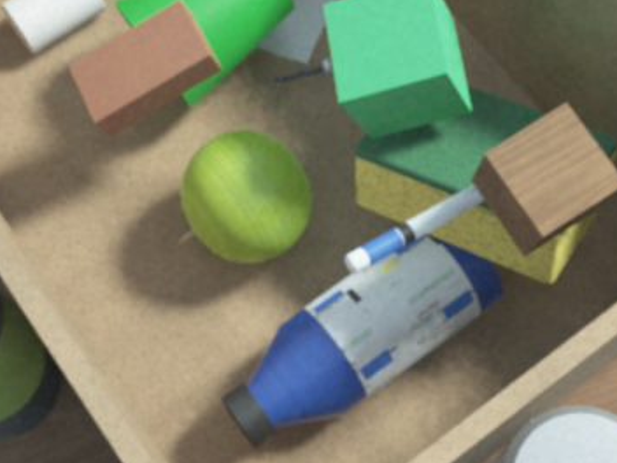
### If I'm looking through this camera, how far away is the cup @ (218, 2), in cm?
58.2

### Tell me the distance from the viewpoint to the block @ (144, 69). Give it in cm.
54.7

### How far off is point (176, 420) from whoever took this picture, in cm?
57.7

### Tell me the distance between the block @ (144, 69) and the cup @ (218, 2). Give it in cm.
6.3

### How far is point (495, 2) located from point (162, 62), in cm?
18.8

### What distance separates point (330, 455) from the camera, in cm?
56.9

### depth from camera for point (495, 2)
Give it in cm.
60.3

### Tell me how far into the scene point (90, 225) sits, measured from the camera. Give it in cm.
61.5

